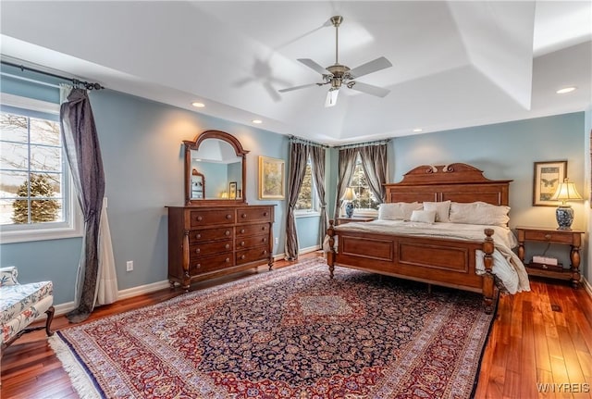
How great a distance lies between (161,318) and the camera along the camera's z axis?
277 centimetres

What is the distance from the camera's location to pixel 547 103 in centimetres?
365

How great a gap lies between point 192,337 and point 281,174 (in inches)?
136

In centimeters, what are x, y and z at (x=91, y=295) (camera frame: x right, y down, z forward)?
(-208, 98, 289)

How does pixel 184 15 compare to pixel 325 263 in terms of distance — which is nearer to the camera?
pixel 184 15

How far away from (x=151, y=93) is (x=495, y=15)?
11.3 feet

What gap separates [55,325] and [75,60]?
2427 millimetres

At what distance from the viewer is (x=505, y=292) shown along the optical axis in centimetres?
298

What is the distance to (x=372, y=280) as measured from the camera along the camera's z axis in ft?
13.4

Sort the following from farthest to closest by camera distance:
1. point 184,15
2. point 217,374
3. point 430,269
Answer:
point 430,269
point 184,15
point 217,374

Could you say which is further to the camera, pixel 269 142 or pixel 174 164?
pixel 269 142

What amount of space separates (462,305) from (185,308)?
9.86 ft

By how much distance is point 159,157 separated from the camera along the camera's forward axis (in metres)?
3.67

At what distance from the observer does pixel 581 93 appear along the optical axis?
10.7 ft

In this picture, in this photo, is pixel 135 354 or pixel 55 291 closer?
pixel 135 354

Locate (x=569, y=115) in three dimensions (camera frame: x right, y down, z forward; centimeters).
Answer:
(392, -121, 409)

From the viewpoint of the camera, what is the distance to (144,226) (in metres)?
3.56

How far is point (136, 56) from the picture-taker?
270 cm

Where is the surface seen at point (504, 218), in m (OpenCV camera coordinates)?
(3.07, 0.29, 4.21)

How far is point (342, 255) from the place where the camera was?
4.17m

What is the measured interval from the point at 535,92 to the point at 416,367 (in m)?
3.39

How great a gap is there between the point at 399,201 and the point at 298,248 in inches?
84.3

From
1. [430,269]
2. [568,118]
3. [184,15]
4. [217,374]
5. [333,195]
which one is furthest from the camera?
[333,195]
